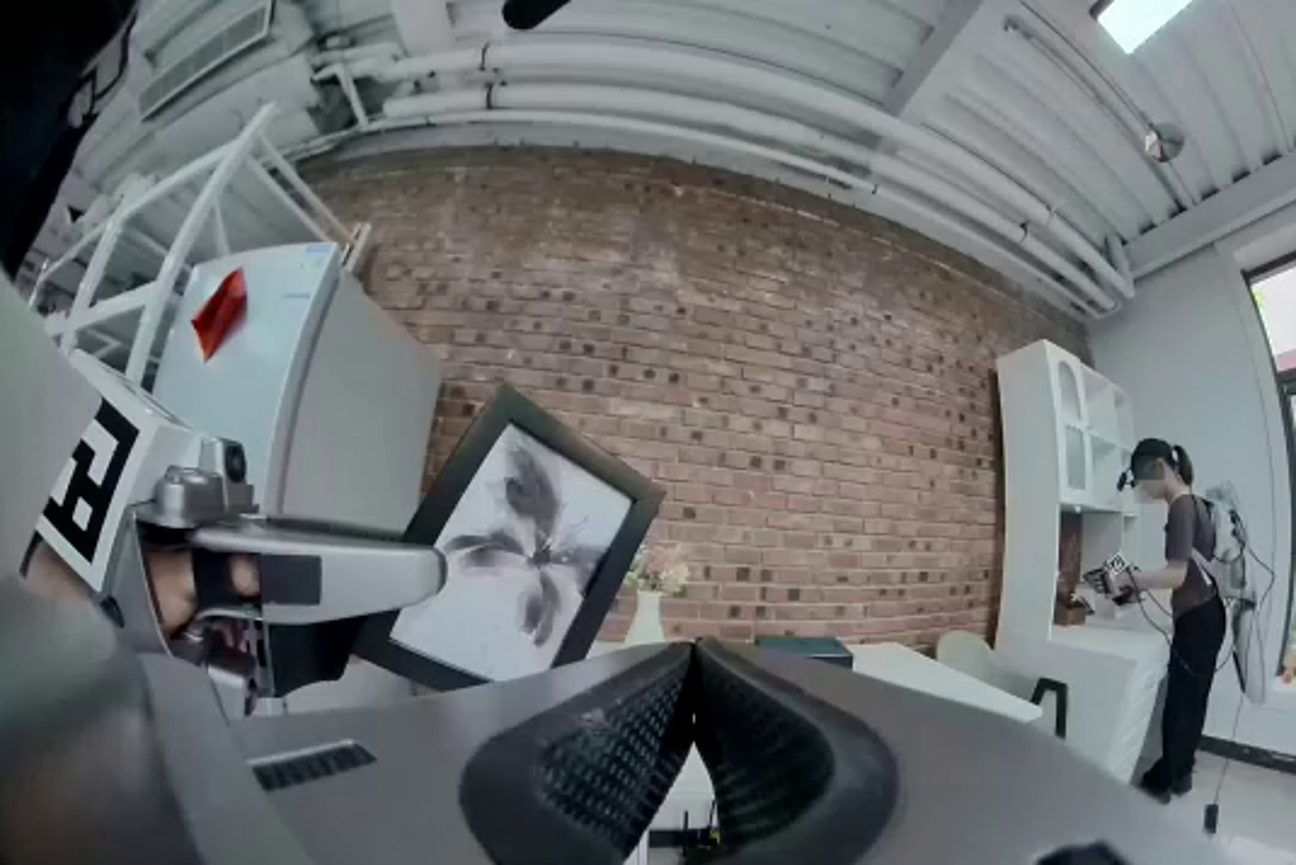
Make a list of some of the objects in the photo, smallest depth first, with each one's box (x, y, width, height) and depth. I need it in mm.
1. white vase: [625, 591, 41, 56]; 844 mm
2. dark box: [753, 635, 100, 34]; 886 mm
3. white chair: [935, 630, 73, 58]; 1078 mm

